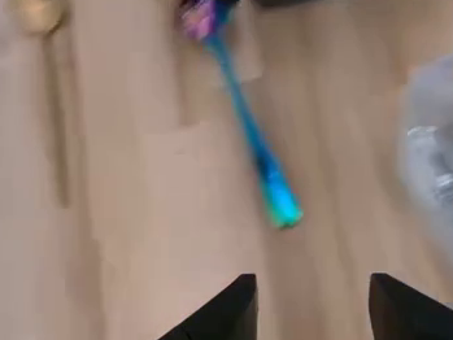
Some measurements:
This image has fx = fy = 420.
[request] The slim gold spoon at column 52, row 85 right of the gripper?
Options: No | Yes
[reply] No
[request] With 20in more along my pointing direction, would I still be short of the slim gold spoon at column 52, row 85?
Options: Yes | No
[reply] No
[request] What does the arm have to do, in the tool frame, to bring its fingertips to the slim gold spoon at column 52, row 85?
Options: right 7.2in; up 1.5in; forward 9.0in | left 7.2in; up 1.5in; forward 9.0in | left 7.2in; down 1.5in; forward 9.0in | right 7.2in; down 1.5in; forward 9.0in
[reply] left 7.2in; up 1.5in; forward 9.0in
